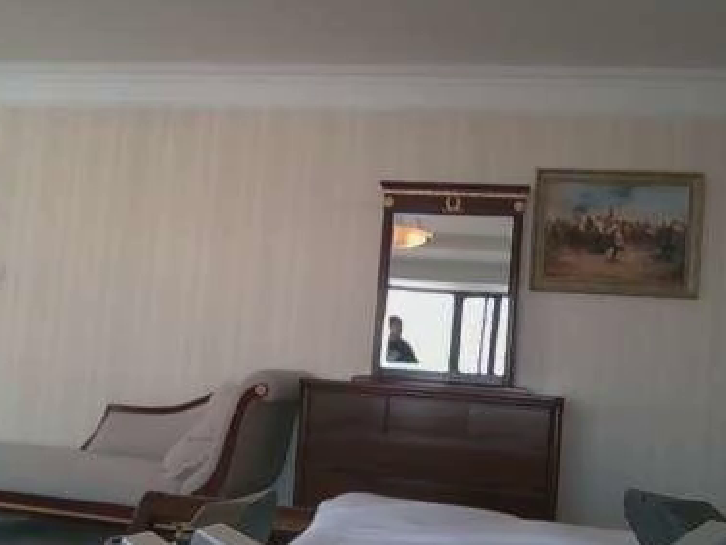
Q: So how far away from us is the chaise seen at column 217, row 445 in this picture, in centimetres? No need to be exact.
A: Approximately 322 centimetres.
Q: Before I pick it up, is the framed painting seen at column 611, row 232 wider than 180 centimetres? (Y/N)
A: N.
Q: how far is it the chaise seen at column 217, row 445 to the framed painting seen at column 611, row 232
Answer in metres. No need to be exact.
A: Approximately 2.10 metres.
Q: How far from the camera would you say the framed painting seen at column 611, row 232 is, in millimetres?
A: Approximately 3722 millimetres.
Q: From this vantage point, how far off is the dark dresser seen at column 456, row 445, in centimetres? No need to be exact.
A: Approximately 330 centimetres.
